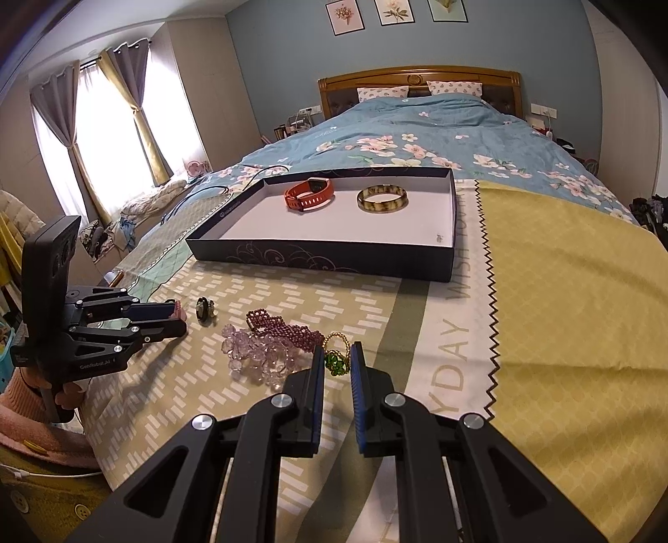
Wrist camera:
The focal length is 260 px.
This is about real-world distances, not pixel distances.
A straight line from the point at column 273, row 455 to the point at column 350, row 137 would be 100 centimeters long.
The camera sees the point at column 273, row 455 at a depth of 6 centimeters.
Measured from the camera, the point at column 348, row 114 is 150 centimeters away.
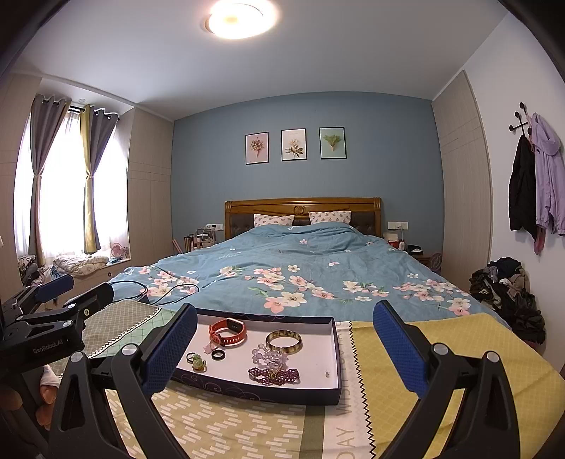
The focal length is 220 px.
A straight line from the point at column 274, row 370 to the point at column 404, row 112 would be 291 centimeters long.
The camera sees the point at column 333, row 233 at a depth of 196 centimeters.
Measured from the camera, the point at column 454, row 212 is 183 centimeters away.
